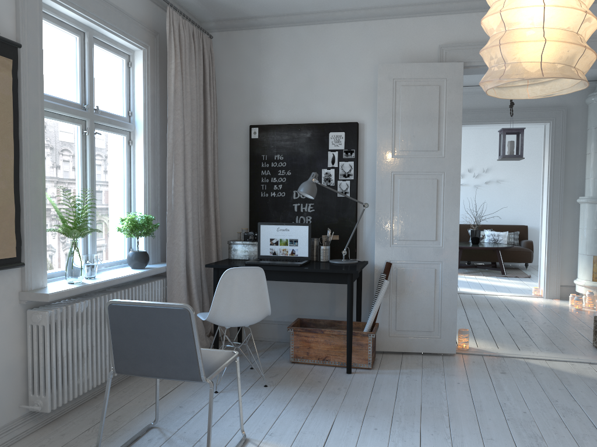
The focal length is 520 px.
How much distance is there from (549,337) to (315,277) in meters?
2.52

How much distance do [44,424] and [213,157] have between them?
2459 millimetres

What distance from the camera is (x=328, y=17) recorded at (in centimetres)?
429

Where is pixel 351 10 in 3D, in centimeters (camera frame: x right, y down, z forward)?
(43, -182, 423)

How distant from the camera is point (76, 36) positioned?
3.27 meters

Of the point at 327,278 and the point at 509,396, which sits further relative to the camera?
the point at 327,278

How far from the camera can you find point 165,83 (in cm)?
414

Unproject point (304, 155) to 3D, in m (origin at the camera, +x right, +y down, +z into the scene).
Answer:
(0.05, -0.66, 4.42)

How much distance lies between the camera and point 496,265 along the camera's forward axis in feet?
32.5

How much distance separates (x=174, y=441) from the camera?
2.65 metres

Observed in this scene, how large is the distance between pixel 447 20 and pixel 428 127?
0.88 m

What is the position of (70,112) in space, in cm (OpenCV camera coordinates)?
(-139, -74, 317)

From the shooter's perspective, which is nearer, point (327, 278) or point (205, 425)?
point (205, 425)

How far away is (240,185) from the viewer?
4628 mm

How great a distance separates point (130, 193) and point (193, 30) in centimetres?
142

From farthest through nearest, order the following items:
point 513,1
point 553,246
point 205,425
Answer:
1. point 553,246
2. point 205,425
3. point 513,1

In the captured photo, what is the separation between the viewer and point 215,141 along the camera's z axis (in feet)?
14.8

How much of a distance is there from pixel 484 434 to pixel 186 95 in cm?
307

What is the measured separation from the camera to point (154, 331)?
2.25m

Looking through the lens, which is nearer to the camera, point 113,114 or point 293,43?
point 113,114

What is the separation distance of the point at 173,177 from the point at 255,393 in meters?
1.68

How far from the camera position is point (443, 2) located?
4.04 meters

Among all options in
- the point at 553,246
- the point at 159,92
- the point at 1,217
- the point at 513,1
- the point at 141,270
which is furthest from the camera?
the point at 553,246
